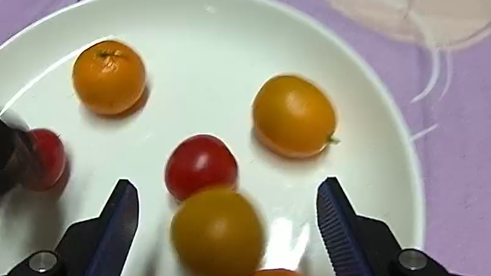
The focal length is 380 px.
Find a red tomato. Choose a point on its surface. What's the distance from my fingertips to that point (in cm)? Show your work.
Where the fingertips would meet: at (233, 195), depth ~ 12.9 cm
Red tomato: at (202, 162), depth ~ 15.7 cm
Ahead = object depth - fingertip depth = 15.7 - 12.9 = 2.8 cm
Right of the fingertips ~ -1.3 cm
Down from the fingertips ~ -0.7 cm
Distance = sqrt(ahead**2 + right**2 + down**2) = sqrt(2.8**2 + (-1.3)**2 + (-0.7)**2) = 3.2 cm
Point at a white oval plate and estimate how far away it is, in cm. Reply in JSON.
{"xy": [209, 47], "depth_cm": 22.9}
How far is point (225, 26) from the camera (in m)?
0.228
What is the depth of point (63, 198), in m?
0.178
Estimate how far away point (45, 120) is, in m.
0.209
